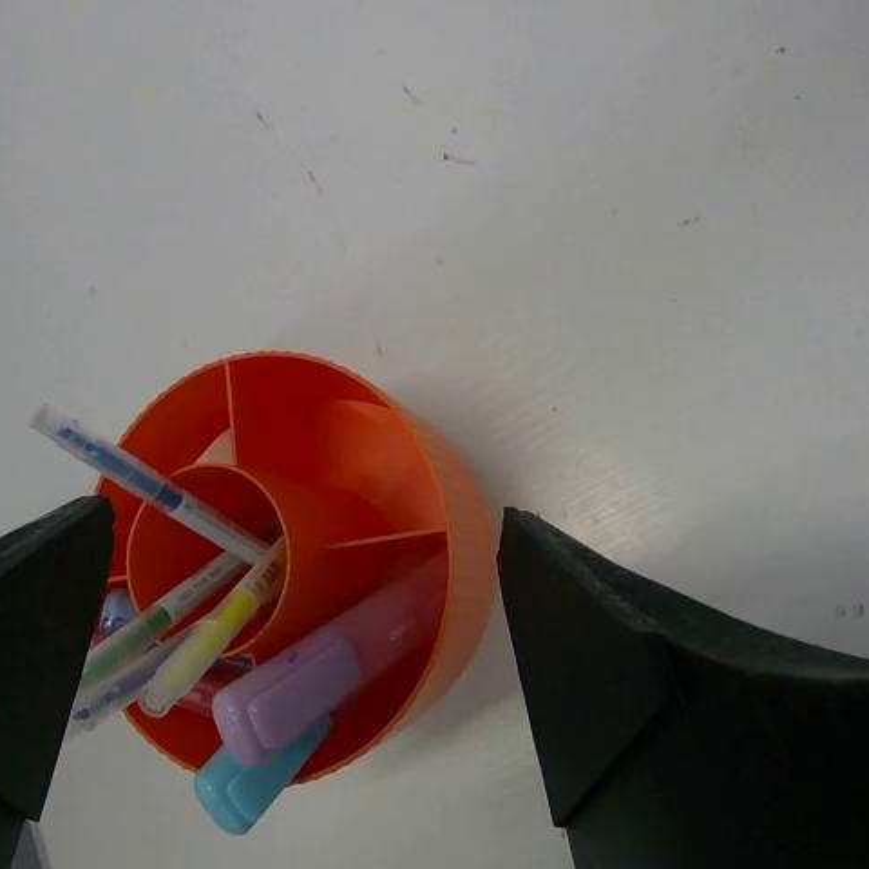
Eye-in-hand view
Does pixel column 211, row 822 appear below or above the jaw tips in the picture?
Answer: Below.
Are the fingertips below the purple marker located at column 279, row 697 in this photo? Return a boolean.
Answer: False.
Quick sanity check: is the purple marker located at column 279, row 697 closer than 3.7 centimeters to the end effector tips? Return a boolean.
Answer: False
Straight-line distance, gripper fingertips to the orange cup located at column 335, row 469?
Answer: 16.7 centimeters.
